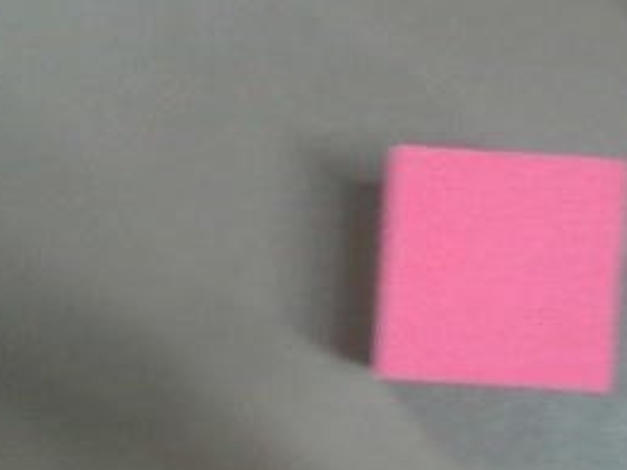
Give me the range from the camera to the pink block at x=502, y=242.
237 mm
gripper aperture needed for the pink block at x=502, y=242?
61 mm
